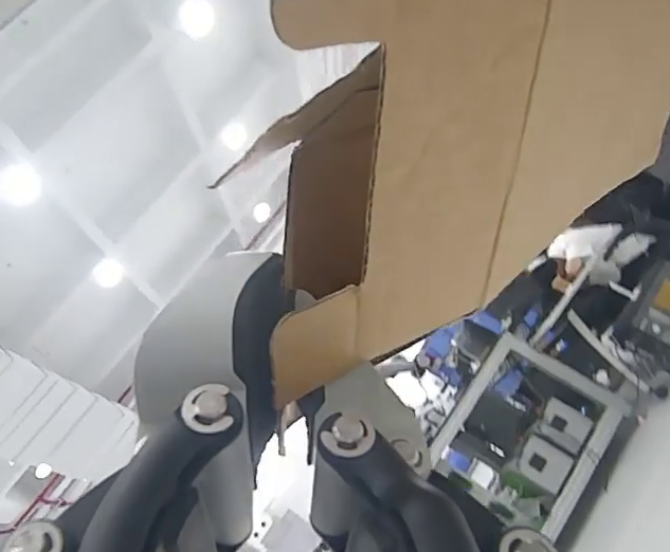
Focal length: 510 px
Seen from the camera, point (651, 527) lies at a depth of 7.1 feet.
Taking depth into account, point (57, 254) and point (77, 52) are 11.5 feet apart.
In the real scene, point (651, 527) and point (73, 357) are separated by 35.3 feet, point to point.
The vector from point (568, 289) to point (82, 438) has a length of 37.0 feet.
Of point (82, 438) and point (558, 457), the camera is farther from point (82, 438).
